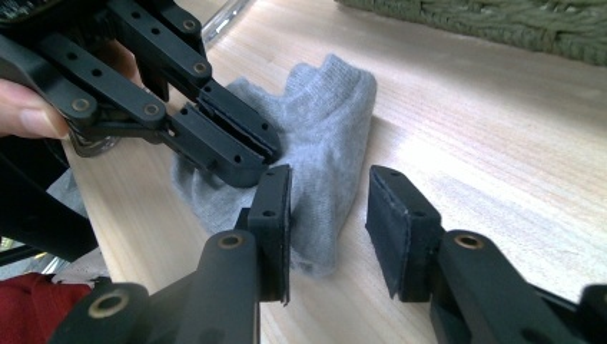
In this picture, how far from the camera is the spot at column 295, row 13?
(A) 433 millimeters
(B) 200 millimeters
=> (B) 200 millimeters
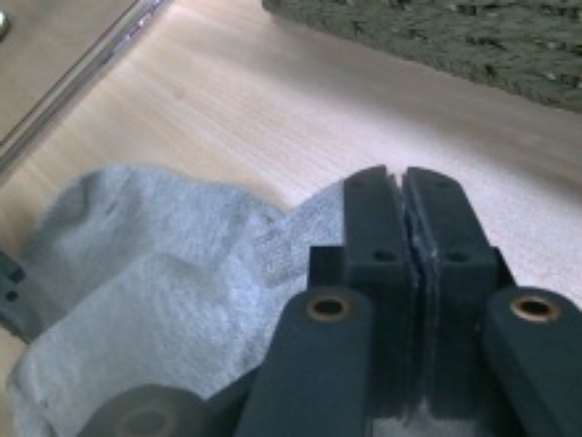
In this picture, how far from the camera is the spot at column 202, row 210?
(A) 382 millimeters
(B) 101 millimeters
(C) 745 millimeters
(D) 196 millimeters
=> (D) 196 millimeters
